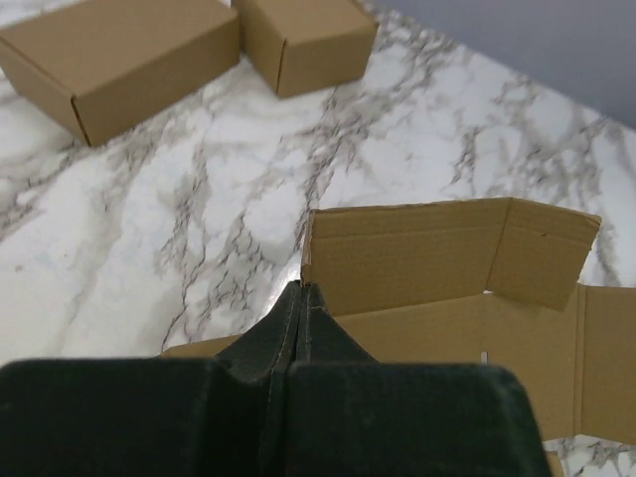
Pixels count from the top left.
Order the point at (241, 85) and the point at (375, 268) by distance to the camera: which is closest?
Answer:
point at (375, 268)
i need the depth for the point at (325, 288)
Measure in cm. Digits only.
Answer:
18.1
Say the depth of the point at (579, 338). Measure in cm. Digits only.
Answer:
22.8
